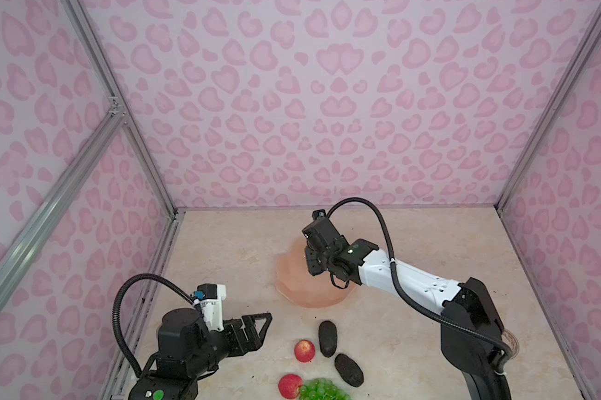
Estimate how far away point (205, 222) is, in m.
1.20
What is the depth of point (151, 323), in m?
0.96
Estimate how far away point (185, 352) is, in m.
0.53
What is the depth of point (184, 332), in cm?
54.0
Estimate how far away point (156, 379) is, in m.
0.52
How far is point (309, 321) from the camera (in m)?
0.96
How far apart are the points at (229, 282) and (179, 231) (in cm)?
30.1
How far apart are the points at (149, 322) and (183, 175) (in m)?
0.49
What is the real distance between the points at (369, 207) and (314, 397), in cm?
44.8
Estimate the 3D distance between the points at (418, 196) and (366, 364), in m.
0.64
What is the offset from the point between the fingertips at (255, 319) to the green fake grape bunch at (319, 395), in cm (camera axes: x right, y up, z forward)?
13.8, -18.7, 5.2
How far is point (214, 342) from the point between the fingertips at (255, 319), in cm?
13.0
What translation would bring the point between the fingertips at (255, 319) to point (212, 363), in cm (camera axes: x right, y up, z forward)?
-5.1, -4.8, -13.1
